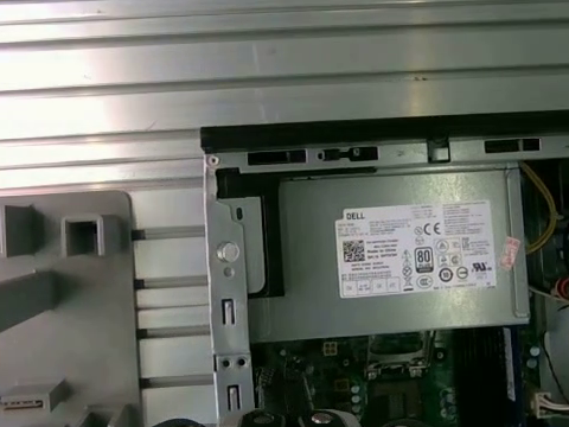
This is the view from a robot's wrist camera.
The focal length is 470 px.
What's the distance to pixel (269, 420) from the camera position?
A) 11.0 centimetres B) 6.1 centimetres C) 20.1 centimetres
A
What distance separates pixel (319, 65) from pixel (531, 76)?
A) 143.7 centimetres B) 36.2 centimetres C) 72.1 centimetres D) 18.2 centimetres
D
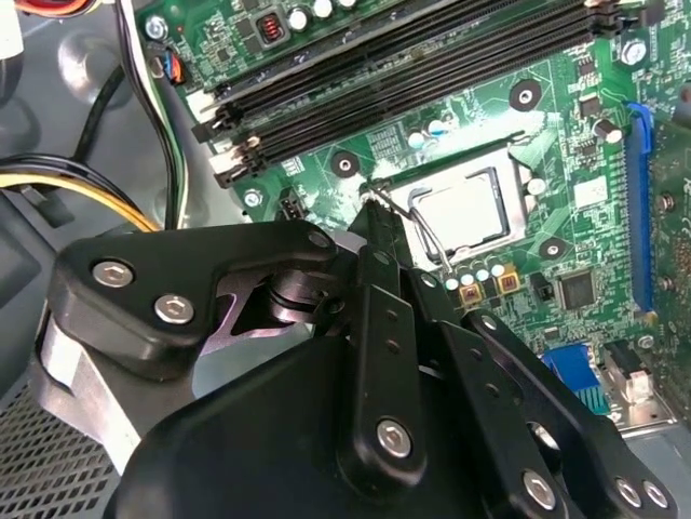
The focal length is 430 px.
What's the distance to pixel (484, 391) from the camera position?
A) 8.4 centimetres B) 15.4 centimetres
A
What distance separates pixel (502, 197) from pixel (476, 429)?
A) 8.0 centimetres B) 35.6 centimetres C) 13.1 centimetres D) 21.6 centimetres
C
